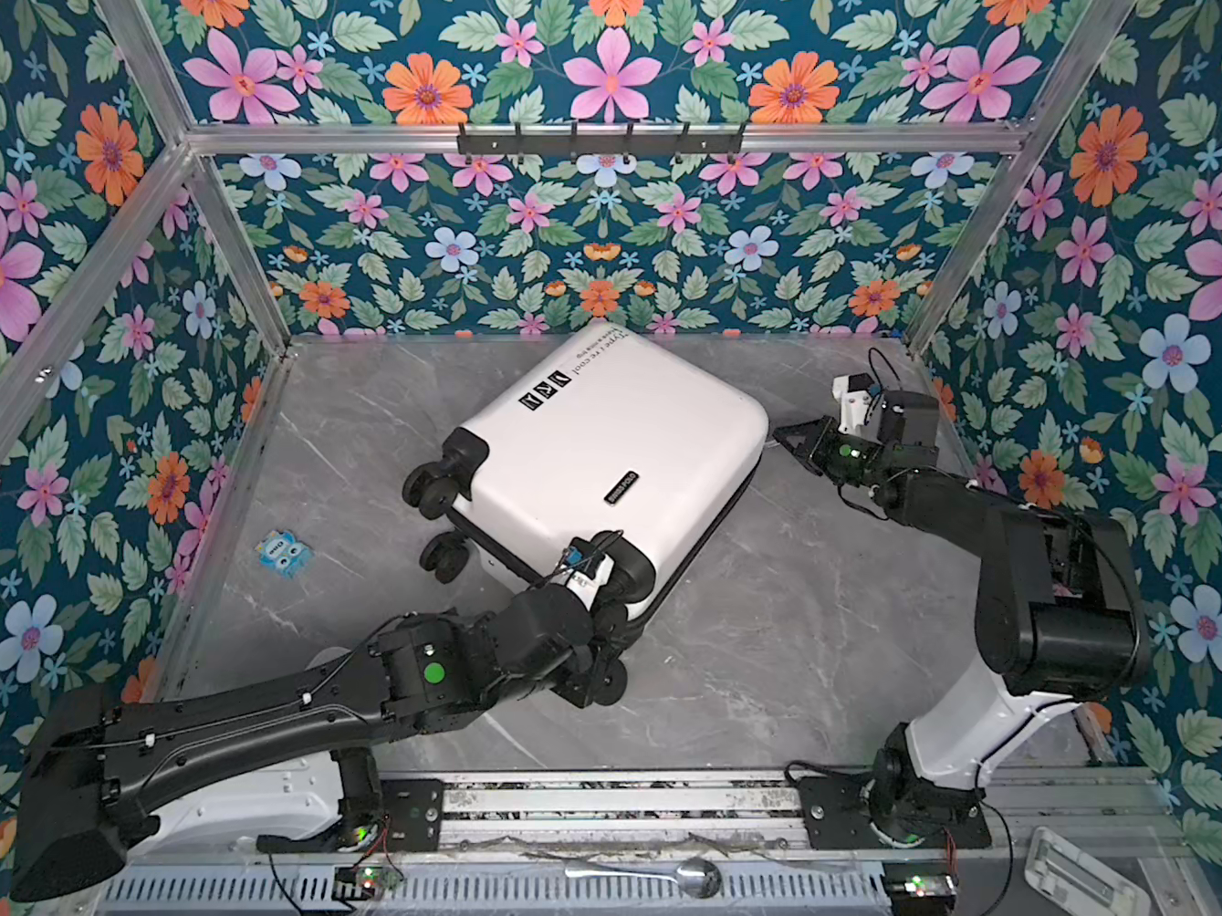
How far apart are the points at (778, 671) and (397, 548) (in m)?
0.544
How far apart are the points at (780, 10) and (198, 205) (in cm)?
85.9
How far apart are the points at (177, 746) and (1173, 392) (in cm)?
101.8
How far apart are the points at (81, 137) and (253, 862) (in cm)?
83.8
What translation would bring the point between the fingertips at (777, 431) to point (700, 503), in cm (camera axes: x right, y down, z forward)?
-14.6, 7.6, -17.2
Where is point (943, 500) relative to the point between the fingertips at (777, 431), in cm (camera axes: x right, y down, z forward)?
6.6, 5.3, -30.6
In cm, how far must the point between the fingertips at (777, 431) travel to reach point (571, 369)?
31.8
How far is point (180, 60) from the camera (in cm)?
87.4
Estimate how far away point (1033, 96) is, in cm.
91.6
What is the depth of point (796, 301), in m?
1.205
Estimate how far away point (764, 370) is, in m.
1.188
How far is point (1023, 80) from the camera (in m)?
0.894
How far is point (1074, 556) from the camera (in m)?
0.534
